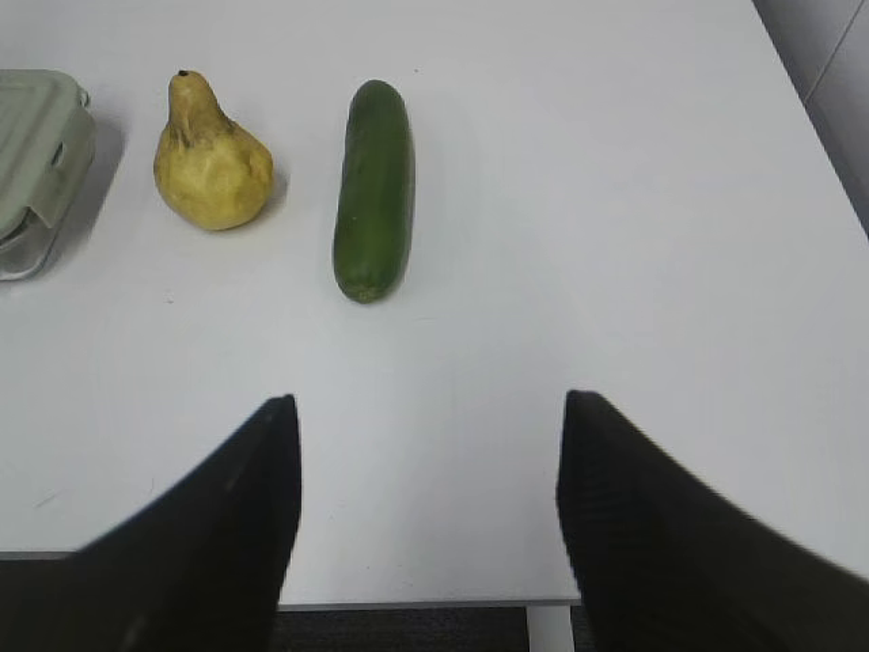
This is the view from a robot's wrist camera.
From the image, the width of the cucumber located at (375,204) is estimated at 0.046 meters.
Seen from the camera, the pear located at (212,169) lies at a depth of 0.383 meters.
